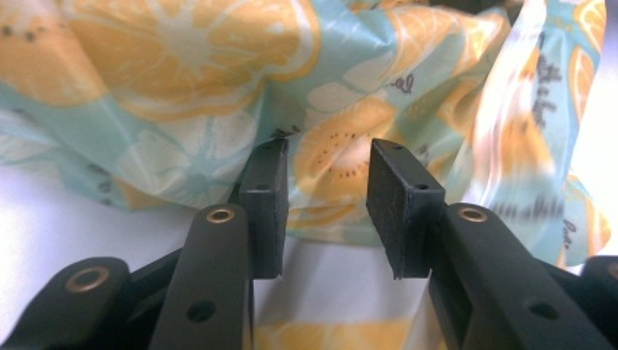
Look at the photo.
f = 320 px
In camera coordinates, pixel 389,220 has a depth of 88 mm.
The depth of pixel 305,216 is 109 mm.
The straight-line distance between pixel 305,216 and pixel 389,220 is 32 mm.
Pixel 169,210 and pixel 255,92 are 44 mm apart.
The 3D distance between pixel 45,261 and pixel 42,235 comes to 8 mm.
